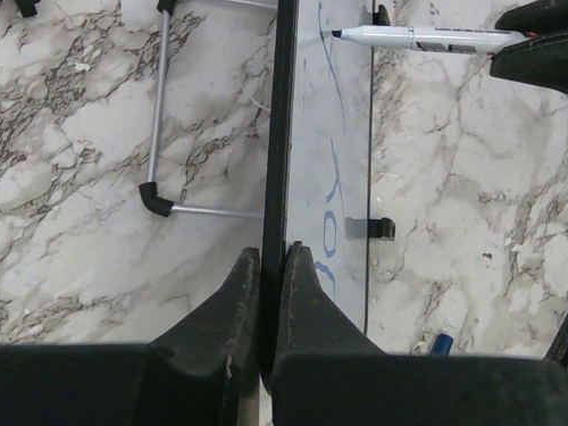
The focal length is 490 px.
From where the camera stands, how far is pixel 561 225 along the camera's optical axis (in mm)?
427

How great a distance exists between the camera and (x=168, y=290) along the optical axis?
307 millimetres

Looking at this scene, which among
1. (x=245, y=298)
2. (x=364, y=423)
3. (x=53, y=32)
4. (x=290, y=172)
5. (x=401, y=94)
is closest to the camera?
(x=364, y=423)

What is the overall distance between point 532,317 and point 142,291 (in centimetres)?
30.8

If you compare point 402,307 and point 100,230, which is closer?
point 100,230

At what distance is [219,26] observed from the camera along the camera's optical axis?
347 mm

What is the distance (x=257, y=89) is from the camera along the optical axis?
1.144ft

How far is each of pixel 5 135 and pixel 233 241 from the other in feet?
0.490

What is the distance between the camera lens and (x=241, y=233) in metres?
0.327

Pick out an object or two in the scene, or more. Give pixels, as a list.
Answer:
- marker [416, 34]

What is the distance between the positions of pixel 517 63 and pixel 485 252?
0.770 ft

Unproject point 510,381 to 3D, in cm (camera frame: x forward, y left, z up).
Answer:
(3.3, -1.5, -1.1)

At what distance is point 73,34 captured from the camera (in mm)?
312

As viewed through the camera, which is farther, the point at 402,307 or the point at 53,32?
the point at 402,307

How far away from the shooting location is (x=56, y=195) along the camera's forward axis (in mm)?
295

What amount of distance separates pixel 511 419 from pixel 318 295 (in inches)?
2.84

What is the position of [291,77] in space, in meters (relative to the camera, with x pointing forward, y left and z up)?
(0.140, -0.002, 0.039)

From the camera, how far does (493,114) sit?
0.422 m
